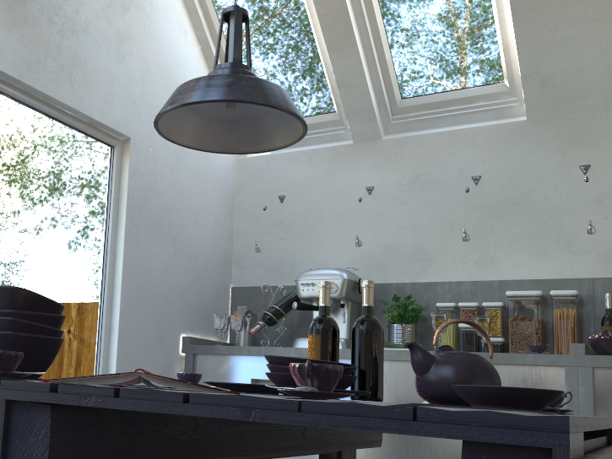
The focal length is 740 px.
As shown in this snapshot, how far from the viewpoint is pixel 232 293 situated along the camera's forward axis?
4.84 metres

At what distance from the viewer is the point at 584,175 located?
13.7ft

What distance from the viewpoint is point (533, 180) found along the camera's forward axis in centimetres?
426

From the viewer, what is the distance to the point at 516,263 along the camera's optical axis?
4.20 meters

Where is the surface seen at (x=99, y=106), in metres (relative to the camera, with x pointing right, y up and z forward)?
(-1.05, 0.64, 3.73)

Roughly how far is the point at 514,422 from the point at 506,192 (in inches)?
144

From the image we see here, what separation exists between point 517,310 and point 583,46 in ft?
4.43

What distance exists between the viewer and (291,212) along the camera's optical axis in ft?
15.8

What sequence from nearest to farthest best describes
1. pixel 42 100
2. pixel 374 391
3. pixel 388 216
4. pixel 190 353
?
pixel 374 391 < pixel 42 100 < pixel 190 353 < pixel 388 216

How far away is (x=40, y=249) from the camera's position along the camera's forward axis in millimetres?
3350

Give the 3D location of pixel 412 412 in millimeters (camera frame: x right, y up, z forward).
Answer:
(108, -193, 802)

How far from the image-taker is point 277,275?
4.75 m

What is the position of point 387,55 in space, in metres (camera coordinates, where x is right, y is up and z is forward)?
(0.46, 1.00, 4.51)

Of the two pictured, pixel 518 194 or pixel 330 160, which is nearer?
pixel 518 194

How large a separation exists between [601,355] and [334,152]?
2.01m

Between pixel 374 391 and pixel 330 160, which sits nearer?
pixel 374 391

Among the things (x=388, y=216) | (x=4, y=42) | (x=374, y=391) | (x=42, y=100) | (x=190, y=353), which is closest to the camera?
(x=374, y=391)

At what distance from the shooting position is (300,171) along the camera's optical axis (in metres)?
4.84

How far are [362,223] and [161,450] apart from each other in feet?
11.2

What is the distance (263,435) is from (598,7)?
3.14 m

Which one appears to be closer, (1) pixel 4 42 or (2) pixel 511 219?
(1) pixel 4 42

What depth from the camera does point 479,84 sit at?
4487 millimetres

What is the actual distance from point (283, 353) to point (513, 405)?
96.1 inches
